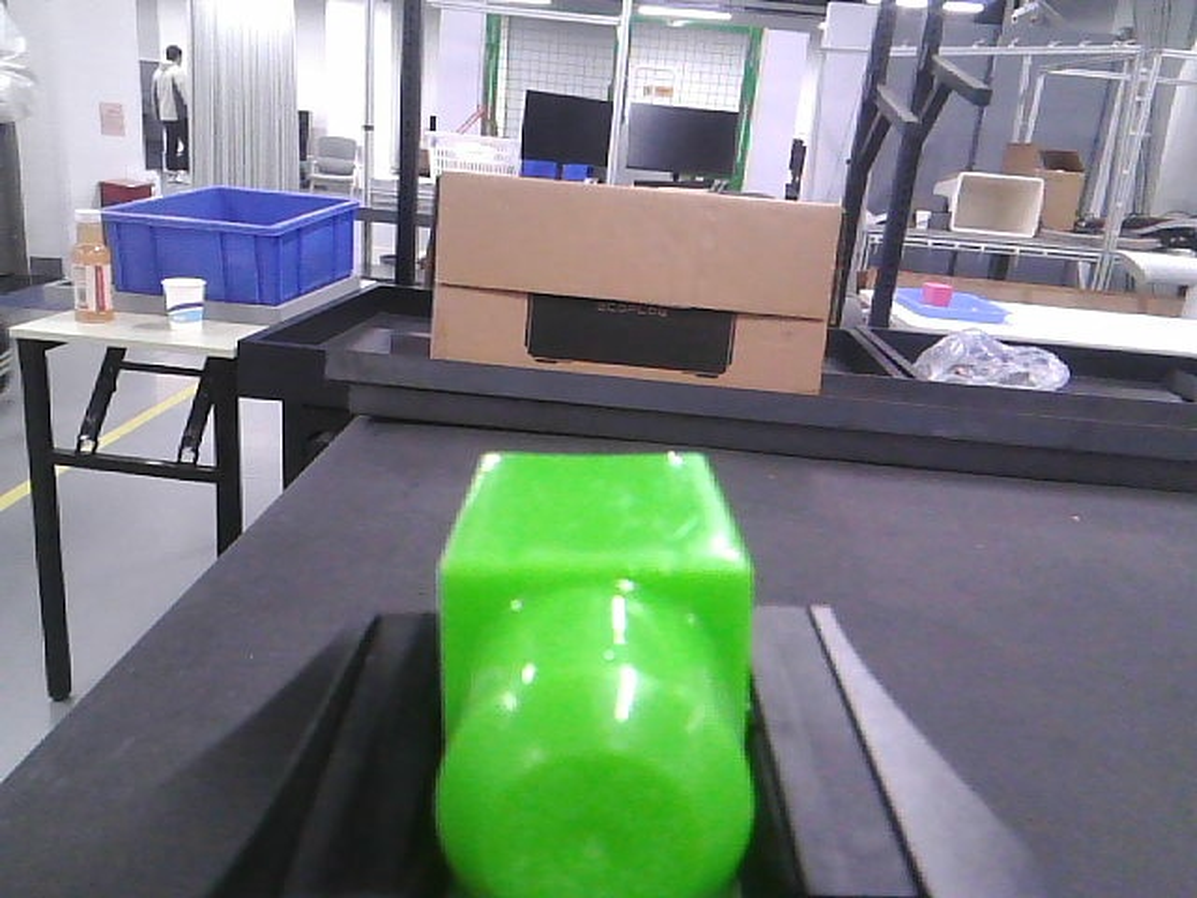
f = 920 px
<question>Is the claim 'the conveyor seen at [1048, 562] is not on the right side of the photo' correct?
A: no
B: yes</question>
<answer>A</answer>
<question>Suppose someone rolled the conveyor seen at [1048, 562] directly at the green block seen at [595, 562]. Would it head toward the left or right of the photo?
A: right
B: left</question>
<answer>B</answer>
